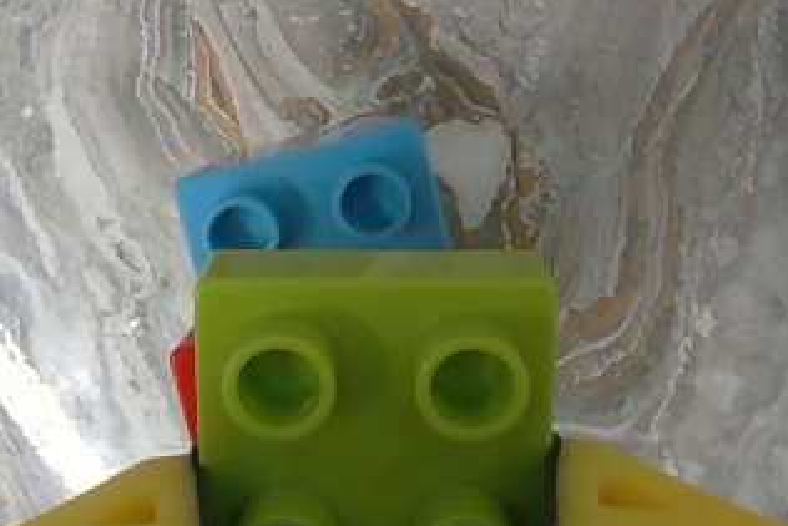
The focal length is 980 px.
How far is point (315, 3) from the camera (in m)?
0.19
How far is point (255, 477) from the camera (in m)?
0.08
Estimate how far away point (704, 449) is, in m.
0.20
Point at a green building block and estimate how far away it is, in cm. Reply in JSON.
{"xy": [372, 385], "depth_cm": 8.3}
